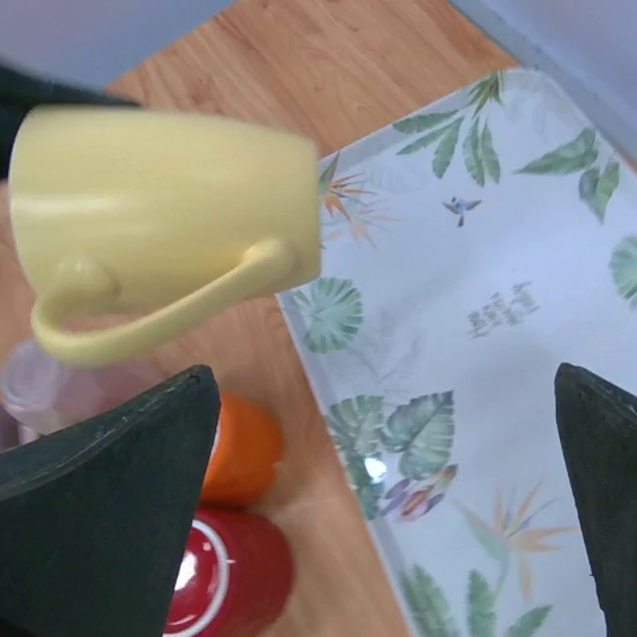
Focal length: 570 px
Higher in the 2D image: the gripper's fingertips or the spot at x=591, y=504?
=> The gripper's fingertips.
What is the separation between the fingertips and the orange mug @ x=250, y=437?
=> 27.8 cm.
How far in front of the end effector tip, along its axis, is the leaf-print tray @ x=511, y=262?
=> 24.9 cm.
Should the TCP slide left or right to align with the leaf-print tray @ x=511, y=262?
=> Right.
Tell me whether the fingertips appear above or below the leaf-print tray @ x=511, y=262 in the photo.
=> Below.
